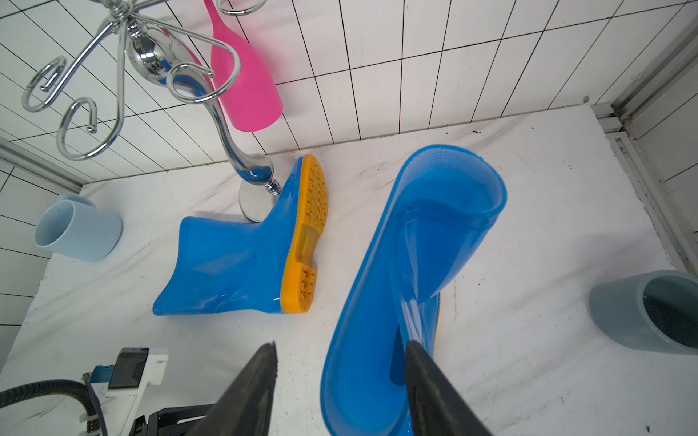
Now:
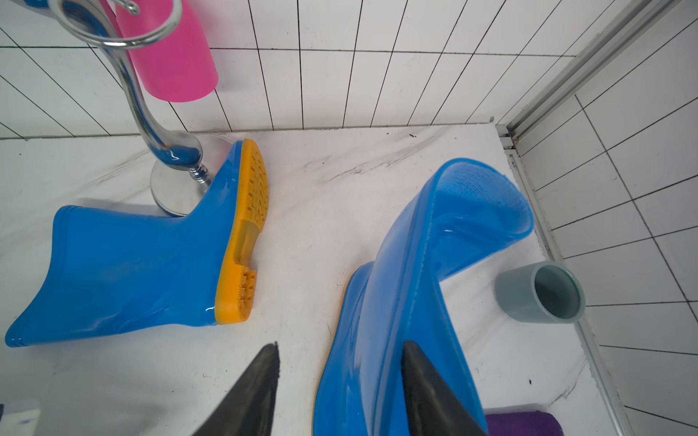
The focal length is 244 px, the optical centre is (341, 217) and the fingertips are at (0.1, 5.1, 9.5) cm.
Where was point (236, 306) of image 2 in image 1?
[297, 298]
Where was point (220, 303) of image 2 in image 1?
[284, 295]
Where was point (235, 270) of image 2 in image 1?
[296, 267]
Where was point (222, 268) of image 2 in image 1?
[286, 265]
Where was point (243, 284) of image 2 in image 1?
[302, 280]
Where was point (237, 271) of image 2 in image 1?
[298, 268]
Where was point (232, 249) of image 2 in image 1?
[294, 249]
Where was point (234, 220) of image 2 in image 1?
[295, 224]
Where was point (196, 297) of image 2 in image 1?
[266, 288]
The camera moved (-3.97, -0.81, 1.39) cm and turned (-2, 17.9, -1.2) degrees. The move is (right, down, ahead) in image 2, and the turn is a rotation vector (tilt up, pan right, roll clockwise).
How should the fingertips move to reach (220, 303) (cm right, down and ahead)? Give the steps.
In image 1: (284, 295)
Lens distortion: small
Without the rotation = (284, 295) rotated by (2, -17.9, 1.2) degrees = (193, 293)
Shift in x = 193 - 220 = -27 px
Pixels from centre = 193 - 341 = -148 px
Depth = (focal length * move right - pixels from centre * move ahead) / shift = (244 * (-3.97) - (-148) * 1.39) / (-27) = (-968.68 - (-205.72)) / (-27) = -762.96 / (-27) = 28.3 cm
Right of the camera ≈ -14.1 cm
Down from the camera ≈ 9.4 cm
Offset = (right, down, depth) - fingertips = (-14.1, 9.4, 28.3) - (0.1, 5.1, 9.5) = (-14.2, 4.3, 18.8) cm
Would closing now pinch that exact spot? no
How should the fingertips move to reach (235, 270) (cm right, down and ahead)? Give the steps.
In image 1: (296, 267)
Lens distortion: small
Without the rotation = (296, 267) rotated by (2, -17.9, 1.2) degrees = (209, 262)
Shift in x = 209 - 235 = -26 px
Pixels from centre = 209 - 341 = -132 px
Depth = (focal length * move right - pixels from centre * move ahead) / shift = (244 * (-3.97) - (-132) * 1.39) / (-26) = (-968.68 - (-183.48)) / (-26) = -785.2 / (-26) = 30.2 cm
Right of the camera ≈ -13.1 cm
Down from the camera ≈ 6.1 cm
Offset = (right, down, depth) - fingertips = (-13.1, 6.1, 30.2) - (0.1, 5.1, 9.5) = (-13.2, 1.0, 20.7) cm
Would closing now pinch that exact spot? no
